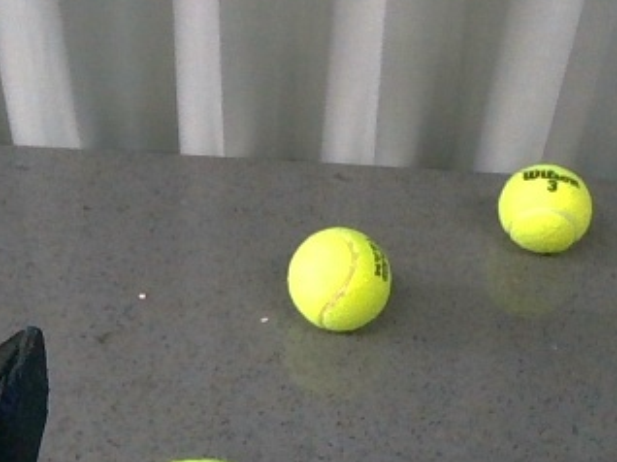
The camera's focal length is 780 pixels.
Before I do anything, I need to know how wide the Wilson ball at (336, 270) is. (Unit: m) 0.07 meters
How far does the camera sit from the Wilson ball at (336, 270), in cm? 49 centimeters
